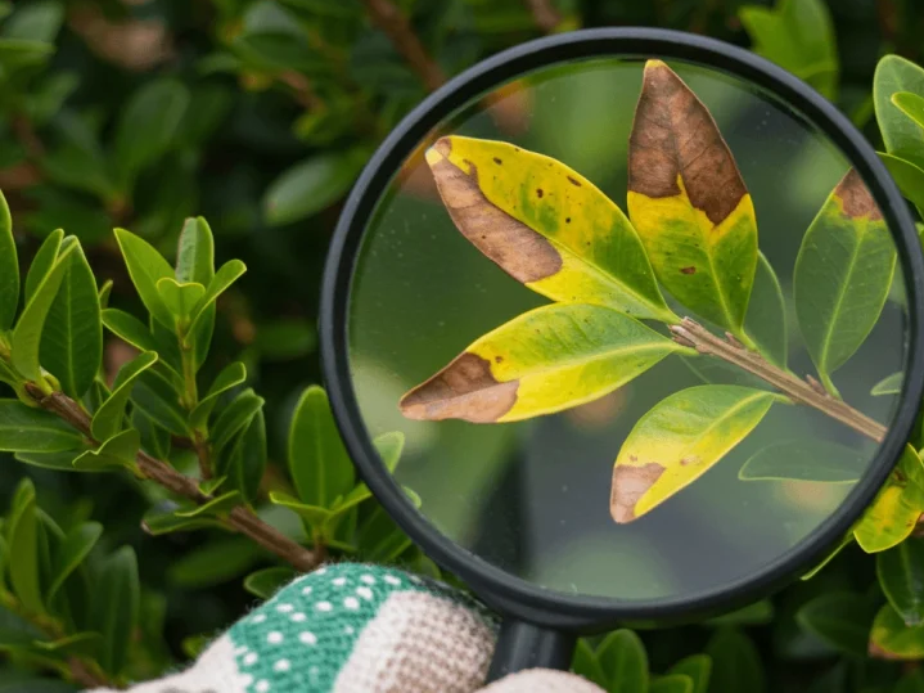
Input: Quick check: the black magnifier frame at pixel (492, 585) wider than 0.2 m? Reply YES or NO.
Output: NO
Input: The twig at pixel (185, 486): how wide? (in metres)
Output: Around 0.003 m
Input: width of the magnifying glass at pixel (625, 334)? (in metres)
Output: Around 0.088 m
